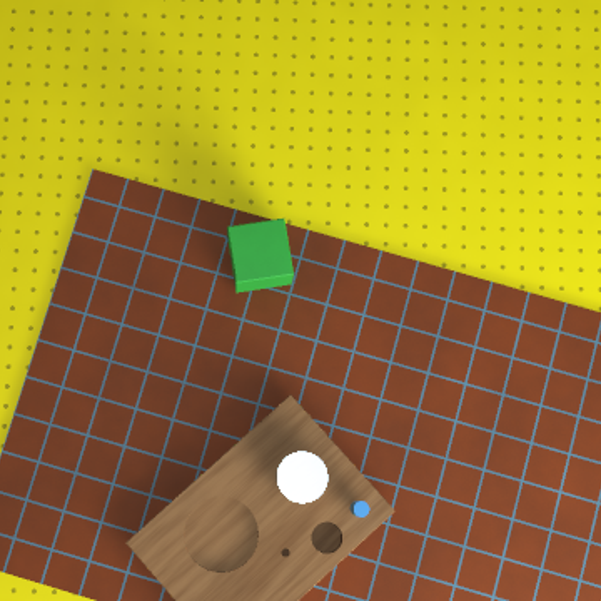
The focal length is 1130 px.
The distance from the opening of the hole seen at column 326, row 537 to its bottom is 1.3 centimetres.
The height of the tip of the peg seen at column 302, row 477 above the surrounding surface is 1.7 centimetres.
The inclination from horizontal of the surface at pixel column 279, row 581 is 0°.
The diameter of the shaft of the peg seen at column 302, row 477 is 3.3 centimetres.
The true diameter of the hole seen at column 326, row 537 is 2.1 centimetres.
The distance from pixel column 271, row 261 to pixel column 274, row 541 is 18.6 centimetres.
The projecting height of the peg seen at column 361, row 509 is 2.4 centimetres.
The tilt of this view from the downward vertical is 10°.
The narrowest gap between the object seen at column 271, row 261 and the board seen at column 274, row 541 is 7.7 centimetres.
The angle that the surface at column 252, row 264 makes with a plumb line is 90°.
